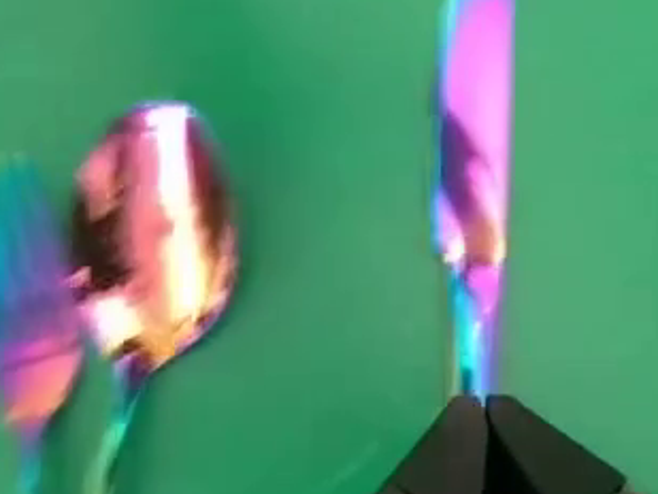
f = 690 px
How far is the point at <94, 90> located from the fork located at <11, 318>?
Around 64 millimetres

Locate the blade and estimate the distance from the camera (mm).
<478, 107>, 187 millimetres

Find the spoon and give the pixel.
<160, 233>

